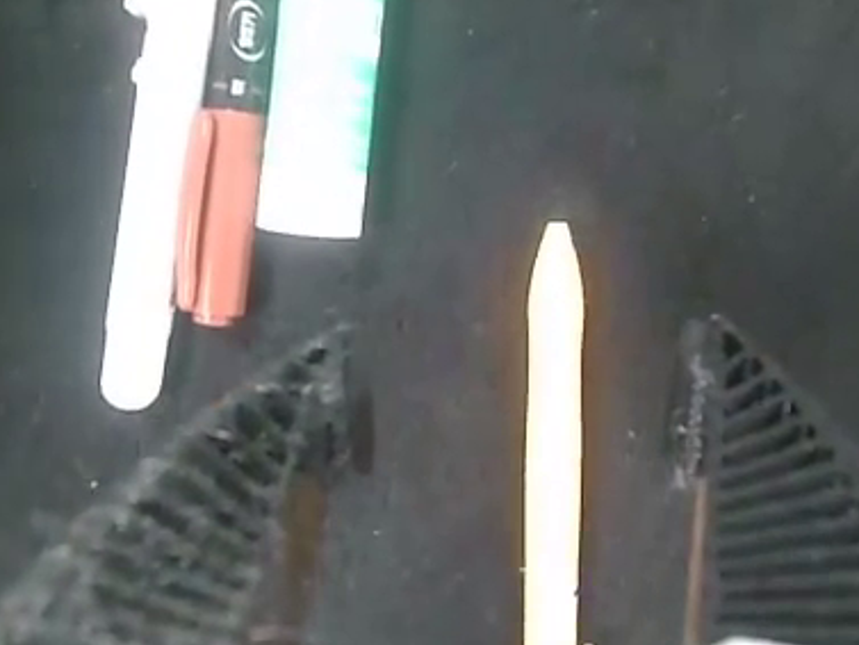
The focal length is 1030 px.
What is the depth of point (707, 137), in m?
0.212
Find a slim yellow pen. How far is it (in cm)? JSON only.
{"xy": [554, 447], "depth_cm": 20.5}
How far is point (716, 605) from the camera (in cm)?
8.8
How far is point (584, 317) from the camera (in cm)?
21.1
